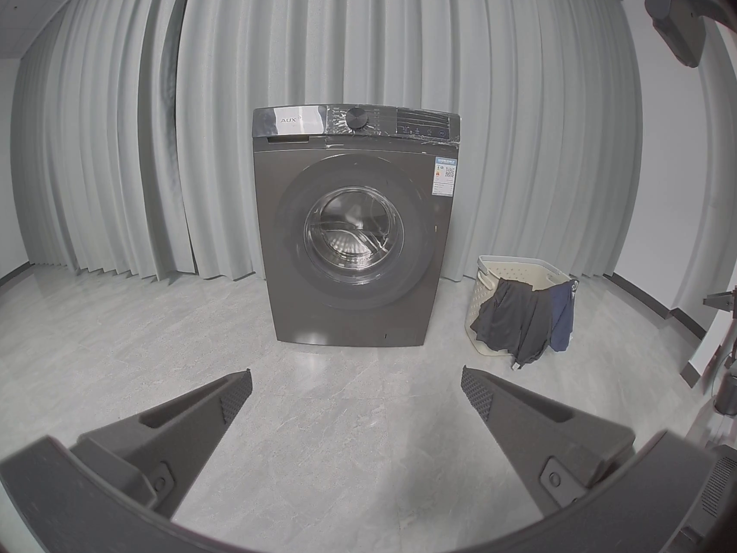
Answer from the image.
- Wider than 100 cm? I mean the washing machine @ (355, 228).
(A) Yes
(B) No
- B
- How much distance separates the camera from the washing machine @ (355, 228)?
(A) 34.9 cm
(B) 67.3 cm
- B
